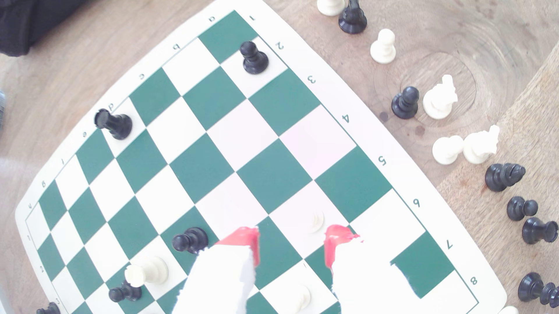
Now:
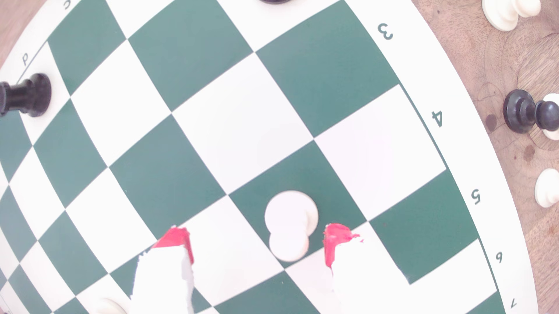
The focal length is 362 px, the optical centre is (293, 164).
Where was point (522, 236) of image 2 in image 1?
[432, 186]
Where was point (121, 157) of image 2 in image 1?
[176, 158]
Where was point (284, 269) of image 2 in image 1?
[268, 215]
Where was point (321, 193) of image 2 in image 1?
[285, 165]
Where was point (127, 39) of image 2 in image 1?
[181, 96]
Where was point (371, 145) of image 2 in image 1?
[309, 137]
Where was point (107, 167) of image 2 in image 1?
[168, 164]
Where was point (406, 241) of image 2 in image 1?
[339, 191]
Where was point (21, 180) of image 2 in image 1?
[102, 181]
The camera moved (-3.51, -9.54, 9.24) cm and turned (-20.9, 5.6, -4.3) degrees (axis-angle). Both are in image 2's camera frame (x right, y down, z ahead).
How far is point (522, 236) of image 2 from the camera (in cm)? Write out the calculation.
In image 1: (432, 186)
Lens distortion: too large to triangulate
Estimated depth ≈ 13.2 cm
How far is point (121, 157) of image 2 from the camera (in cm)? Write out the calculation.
In image 1: (176, 158)
Lens distortion: too large to triangulate
Estimated depth ≈ 12.8 cm
